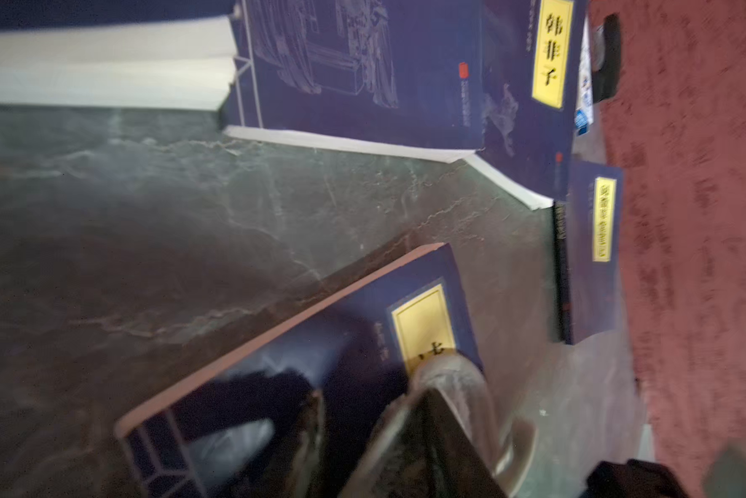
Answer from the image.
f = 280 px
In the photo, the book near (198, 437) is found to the left of the gripper.
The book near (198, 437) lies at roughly 7.7 cm from the camera.
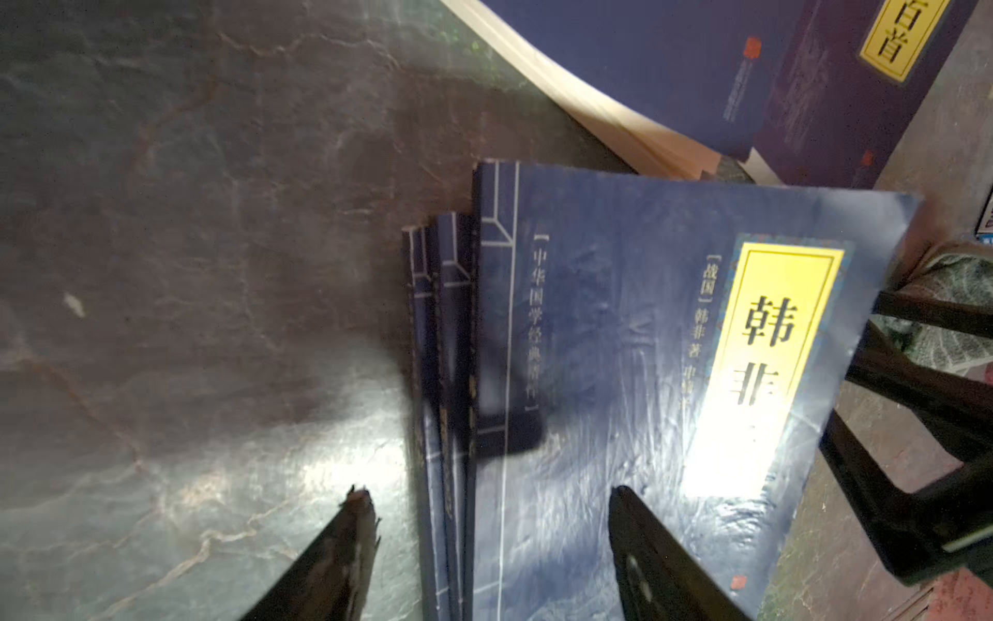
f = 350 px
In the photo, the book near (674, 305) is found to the right of the gripper.
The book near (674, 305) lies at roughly 11.5 cm from the camera.
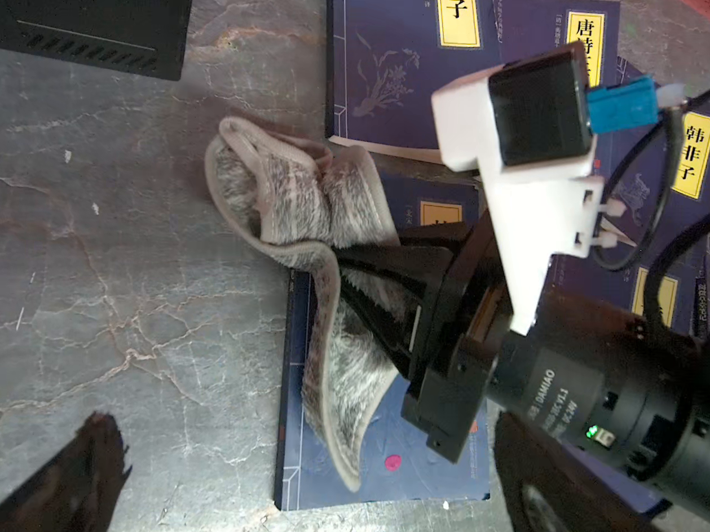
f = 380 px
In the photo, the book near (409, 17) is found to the right of the gripper.
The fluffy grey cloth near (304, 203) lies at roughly 19.3 cm from the camera.
